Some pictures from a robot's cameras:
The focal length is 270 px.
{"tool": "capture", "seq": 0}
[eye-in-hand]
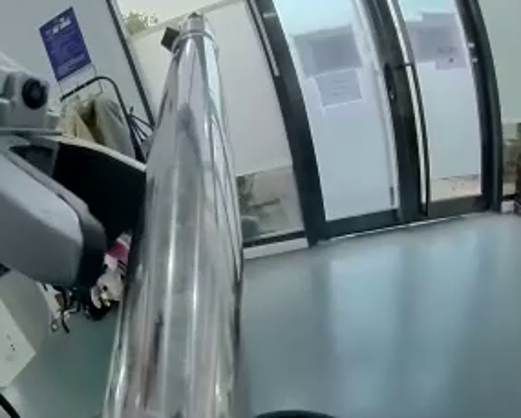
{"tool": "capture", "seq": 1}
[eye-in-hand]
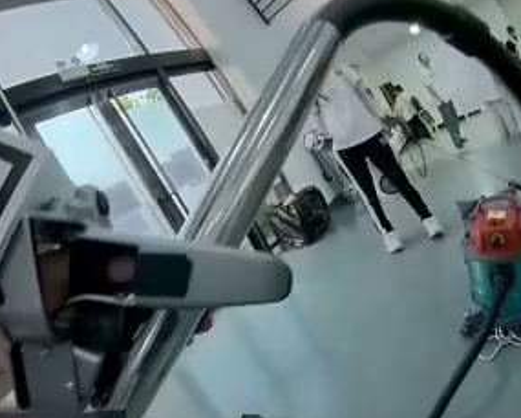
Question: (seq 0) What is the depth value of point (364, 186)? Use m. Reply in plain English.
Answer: I'd estimate 2.24 meters.

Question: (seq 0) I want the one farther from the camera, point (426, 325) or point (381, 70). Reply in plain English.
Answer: Point (381, 70) is farther.

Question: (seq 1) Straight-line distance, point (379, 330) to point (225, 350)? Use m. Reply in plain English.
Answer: Just about 1.02 meters.

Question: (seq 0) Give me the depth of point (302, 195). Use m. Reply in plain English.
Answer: Its depth is about 2.21 meters.

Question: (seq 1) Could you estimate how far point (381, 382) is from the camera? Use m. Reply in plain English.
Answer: Approximately 0.98 meters.

